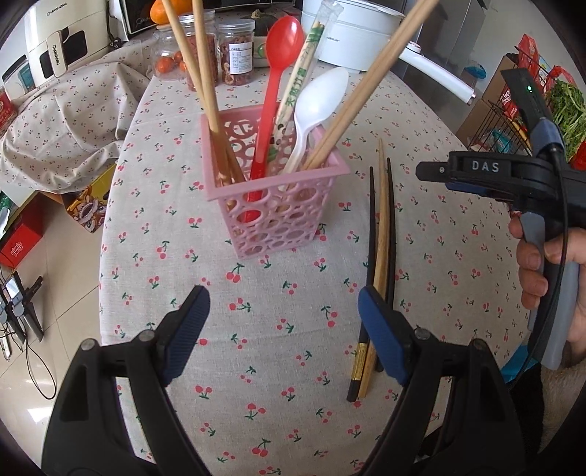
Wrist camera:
Of the surface at column 378, row 332 and the surface at column 332, row 372, which has the smaller depth?
the surface at column 378, row 332

The surface at column 258, row 284 and the surface at column 264, row 381: which of them is farther from the lens?
the surface at column 258, row 284

Which is the far one, the surface at column 412, row 348 or the surface at column 333, row 374?
the surface at column 333, row 374

How far away does the surface at column 187, row 407 sit from the point where this was shot?
125 mm

